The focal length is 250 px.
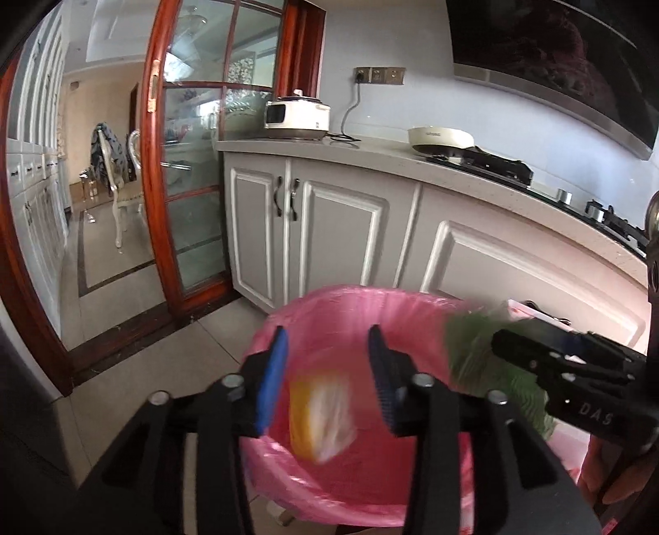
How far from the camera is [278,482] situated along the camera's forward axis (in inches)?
4.18

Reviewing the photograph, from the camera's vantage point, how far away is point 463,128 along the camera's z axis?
0.81 metres

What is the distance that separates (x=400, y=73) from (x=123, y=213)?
244.2 cm

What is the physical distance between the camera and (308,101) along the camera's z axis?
0.85 m

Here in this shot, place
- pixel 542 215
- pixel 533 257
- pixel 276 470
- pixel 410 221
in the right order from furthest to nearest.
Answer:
pixel 410 221 → pixel 533 257 → pixel 542 215 → pixel 276 470

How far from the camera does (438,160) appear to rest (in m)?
0.56

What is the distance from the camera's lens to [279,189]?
74.9 cm

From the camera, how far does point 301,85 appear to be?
1.10 metres

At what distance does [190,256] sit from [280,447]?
3.940 ft

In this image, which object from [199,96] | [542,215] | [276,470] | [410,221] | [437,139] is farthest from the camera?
[199,96]

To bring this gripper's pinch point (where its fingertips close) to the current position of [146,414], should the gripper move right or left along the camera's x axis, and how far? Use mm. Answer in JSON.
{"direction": "left", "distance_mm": 57}

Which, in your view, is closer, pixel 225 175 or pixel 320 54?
pixel 225 175

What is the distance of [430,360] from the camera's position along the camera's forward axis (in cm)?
28.2

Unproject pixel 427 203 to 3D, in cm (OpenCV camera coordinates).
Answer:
(20.9, -14.2, 49.9)

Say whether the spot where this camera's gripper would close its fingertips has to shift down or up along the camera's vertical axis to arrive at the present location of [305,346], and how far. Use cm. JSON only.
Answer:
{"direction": "down", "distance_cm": 4.7}

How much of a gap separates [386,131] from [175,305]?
1.30m

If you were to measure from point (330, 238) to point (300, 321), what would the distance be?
1.573 feet

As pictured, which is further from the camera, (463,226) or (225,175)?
(225,175)

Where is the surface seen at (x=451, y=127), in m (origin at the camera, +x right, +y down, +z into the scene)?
(0.502, -0.589, 0.836)

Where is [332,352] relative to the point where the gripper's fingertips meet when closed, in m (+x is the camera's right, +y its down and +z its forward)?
(0.004, 0.062, 0.163)

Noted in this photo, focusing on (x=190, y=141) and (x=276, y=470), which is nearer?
(x=276, y=470)

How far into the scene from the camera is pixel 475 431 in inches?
2.37

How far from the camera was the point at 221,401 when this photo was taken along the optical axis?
0.213 ft

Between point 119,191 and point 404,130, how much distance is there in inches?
85.51

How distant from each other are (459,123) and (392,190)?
0.64 metres

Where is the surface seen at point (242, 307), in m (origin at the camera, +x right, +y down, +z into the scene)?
(-0.449, 0.189, 1.256)

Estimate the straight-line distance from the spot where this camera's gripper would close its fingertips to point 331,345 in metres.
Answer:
0.17
